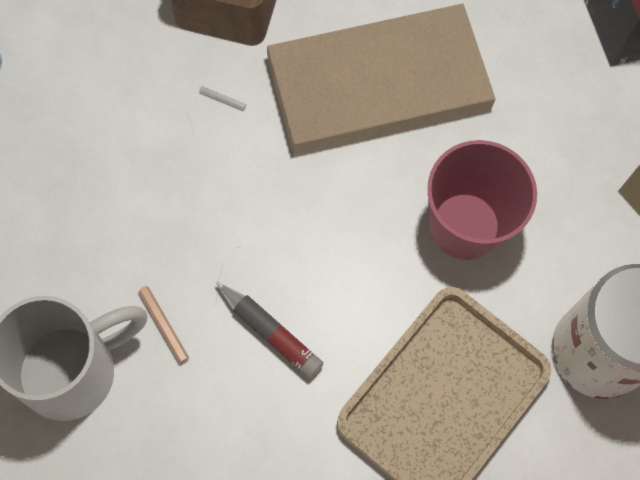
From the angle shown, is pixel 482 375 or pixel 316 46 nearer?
pixel 482 375

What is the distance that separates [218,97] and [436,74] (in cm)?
17.5

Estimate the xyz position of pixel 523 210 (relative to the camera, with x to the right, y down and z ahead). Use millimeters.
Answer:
(148, -21, 791)

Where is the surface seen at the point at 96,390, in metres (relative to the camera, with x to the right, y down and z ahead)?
(-0.157, 0.106, 0.765)

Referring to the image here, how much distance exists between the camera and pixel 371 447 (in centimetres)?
79.2

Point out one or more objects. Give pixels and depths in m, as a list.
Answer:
- box [379, 79]: 0.860 m
- marker [272, 332]: 0.802 m

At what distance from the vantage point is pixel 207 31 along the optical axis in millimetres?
888

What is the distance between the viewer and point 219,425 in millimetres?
797

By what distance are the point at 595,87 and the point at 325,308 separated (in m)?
0.291

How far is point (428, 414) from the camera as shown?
80.1cm

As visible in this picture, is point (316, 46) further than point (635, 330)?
Yes

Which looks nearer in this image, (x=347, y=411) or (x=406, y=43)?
(x=347, y=411)

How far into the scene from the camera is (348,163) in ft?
2.834

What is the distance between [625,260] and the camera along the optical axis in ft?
2.775

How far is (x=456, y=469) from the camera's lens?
0.789 m

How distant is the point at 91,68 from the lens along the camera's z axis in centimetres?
88.3

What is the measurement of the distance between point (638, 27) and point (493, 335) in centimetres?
26.2

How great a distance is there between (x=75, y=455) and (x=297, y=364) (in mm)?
173
